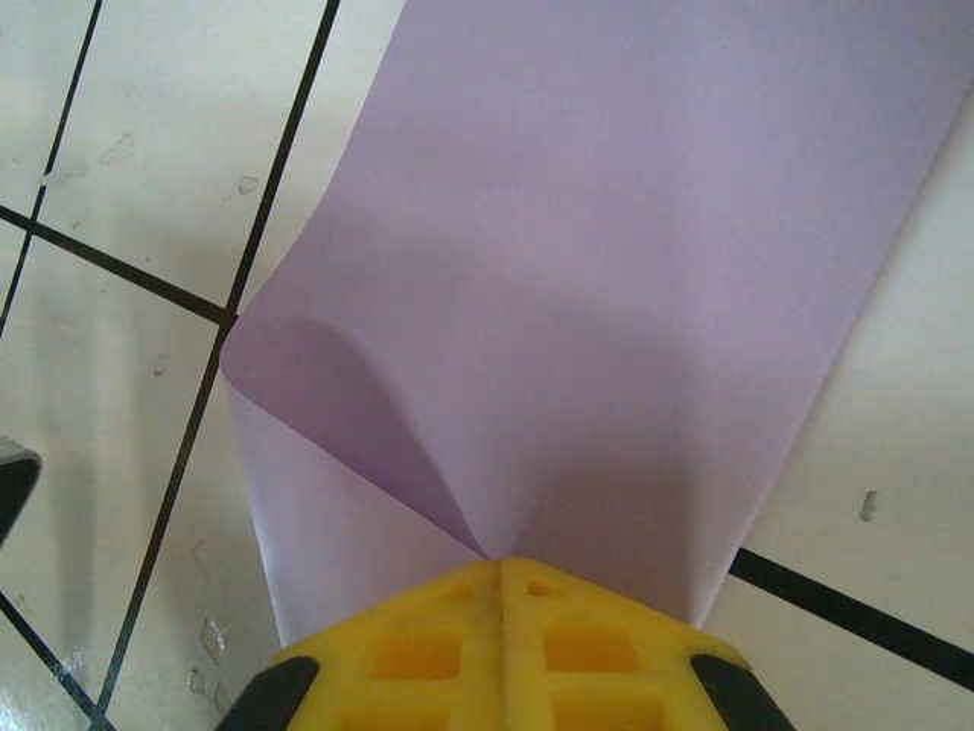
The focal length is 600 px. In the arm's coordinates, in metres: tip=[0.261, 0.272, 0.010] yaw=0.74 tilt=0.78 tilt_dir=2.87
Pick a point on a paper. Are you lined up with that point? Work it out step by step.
Paper: pixel (609, 274)
Going straight down, the gripper lands at: (509, 590)
Offset right in the image ≈ 0.020 m
Offset up in the image ≈ 0.048 m
Image right, in the arm's axes = (cos(yaw), sin(yaw)) = (cos(0.74), sin(0.74)) = (0.738, 0.674)
Image up, in the arm's axes = (-sin(yaw), cos(yaw)) = (-0.674, 0.738)
Move = offset right × image right + offset up × image up = 0.020 × (0.738, 0.674) + 0.048 × (-0.674, 0.738) = (-0.018, 0.049) m
Goal = tip + move = (0.261, 0.272) + (-0.018, 0.049) = (0.243, 0.321) m
Distance to move = √((-0.018)² + 0.049²) = 0.052 m
Lined up (within 0.02 m)? 0.052 ≥ 0.02, so no
